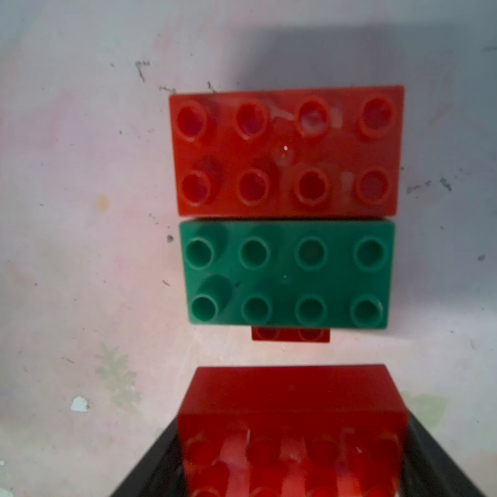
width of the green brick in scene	30 mm.
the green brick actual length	60 mm.
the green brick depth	81 mm.
